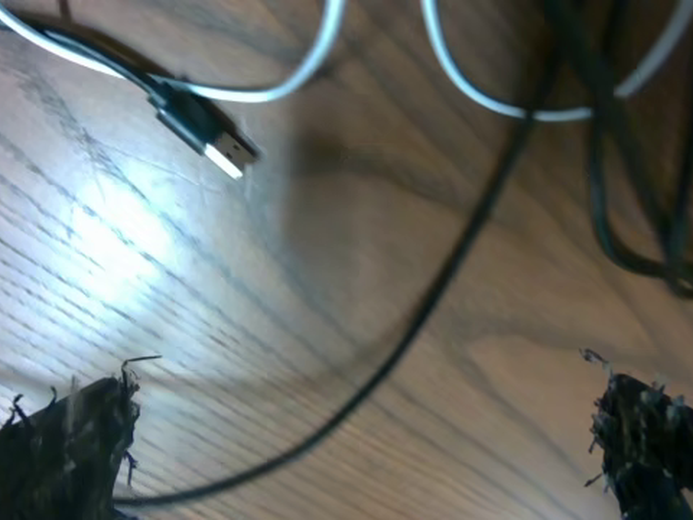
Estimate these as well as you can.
Of the spot at (491, 220) and the spot at (119, 447), the one with the larger depth is the spot at (491, 220).
Of the spot at (110, 208) and the spot at (381, 387), the one with the larger depth is the spot at (381, 387).
Of the spot at (352, 197) and the spot at (400, 389), the one with the larger depth is the spot at (400, 389).
